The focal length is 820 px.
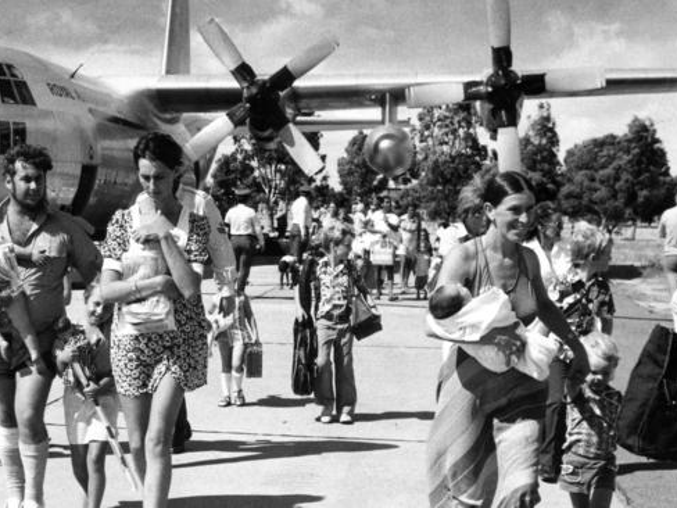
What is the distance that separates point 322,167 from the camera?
1349 centimetres

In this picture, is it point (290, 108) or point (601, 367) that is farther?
point (290, 108)

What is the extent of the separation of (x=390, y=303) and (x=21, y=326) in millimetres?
10924

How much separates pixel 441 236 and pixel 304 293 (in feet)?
23.0

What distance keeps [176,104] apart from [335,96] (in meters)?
3.65

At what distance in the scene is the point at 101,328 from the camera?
430cm

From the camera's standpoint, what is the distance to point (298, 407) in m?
7.09

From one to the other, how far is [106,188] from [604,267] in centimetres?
1142

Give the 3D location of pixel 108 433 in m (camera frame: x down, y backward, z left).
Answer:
(0.92, -4.13, 1.17)

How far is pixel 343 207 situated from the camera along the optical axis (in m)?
14.1

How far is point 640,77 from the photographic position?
1701 cm

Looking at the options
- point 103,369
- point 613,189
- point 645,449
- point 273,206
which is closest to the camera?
point 645,449

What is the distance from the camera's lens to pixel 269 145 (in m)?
14.5

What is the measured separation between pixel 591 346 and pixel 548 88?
886 cm

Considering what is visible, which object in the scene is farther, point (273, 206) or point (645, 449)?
point (273, 206)

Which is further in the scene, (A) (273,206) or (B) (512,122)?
(A) (273,206)

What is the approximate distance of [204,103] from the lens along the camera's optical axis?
1828cm

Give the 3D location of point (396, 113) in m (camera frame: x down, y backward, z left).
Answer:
(-2.97, -17.35, -1.21)

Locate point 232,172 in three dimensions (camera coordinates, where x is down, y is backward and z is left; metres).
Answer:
(-7.84, -78.69, 10.25)

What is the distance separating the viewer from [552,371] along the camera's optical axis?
432cm

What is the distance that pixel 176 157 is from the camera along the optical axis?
12.7 ft

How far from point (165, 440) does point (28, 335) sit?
868mm

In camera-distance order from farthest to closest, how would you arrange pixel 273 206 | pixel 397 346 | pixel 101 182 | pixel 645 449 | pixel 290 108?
pixel 273 206
pixel 290 108
pixel 101 182
pixel 397 346
pixel 645 449
